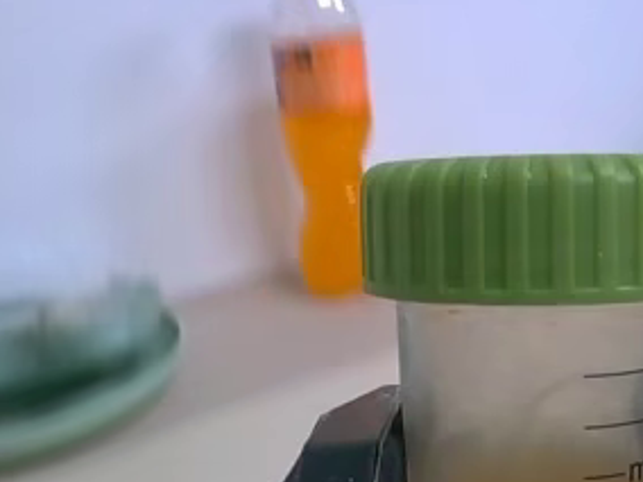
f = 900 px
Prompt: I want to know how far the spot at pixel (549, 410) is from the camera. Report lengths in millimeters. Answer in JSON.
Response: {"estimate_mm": 74}

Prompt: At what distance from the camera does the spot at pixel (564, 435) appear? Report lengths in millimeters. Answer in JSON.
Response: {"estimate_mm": 74}

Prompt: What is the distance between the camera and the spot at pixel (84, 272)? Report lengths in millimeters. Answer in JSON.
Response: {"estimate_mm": 647}

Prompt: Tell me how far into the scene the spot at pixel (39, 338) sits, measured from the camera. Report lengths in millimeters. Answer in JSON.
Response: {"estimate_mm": 484}

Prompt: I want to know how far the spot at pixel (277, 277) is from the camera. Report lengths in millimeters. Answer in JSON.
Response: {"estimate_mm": 695}

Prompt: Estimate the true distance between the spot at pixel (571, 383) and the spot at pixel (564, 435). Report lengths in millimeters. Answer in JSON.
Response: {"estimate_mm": 5}

